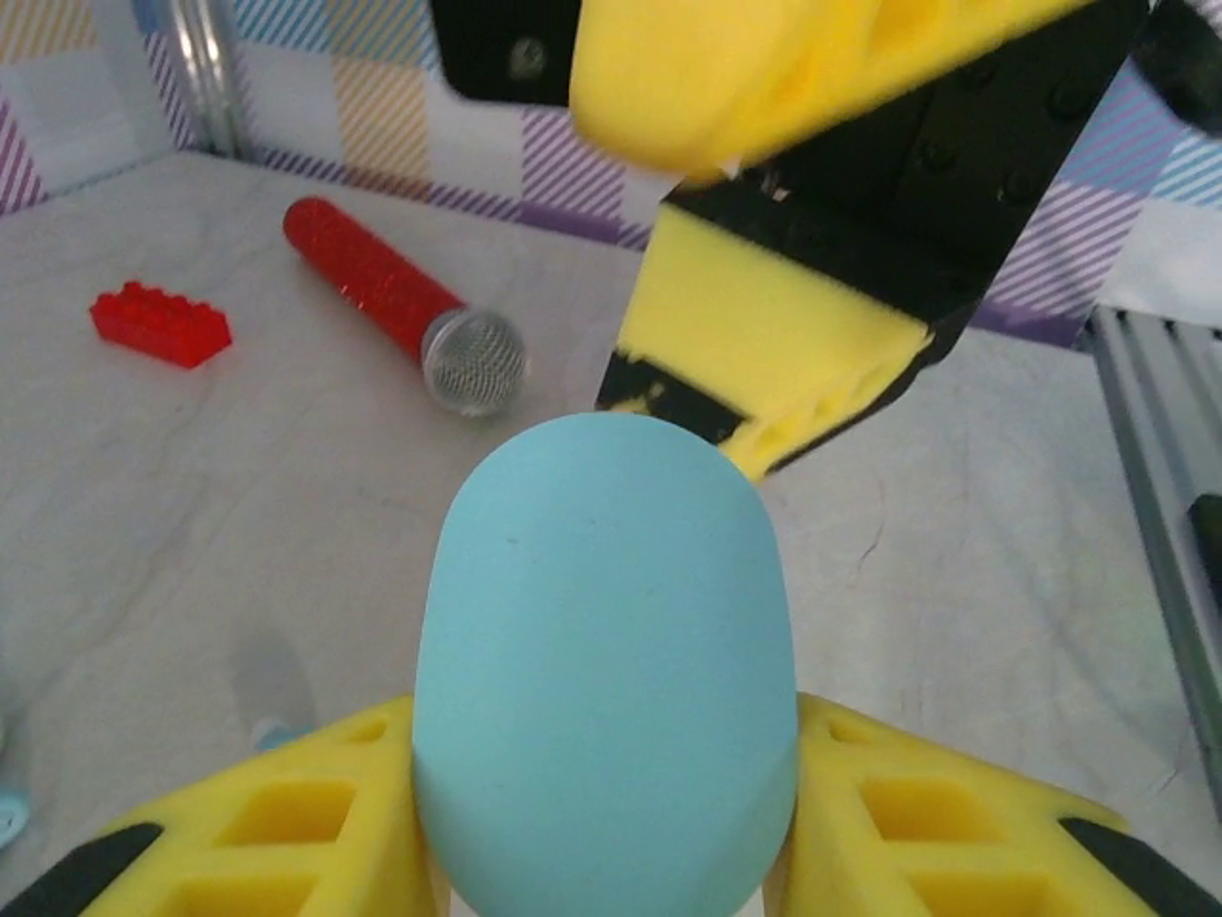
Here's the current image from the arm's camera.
would the red studded block at (163, 321) be more than 0.02 metres across
yep
Depth reading at the red studded block at (163, 321) (meters)? Reply in plain English.
That's 0.38 metres.
What length does the red studded block at (163, 321) have (meters)? Reply in plain English.
I make the red studded block at (163, 321) about 0.07 metres.
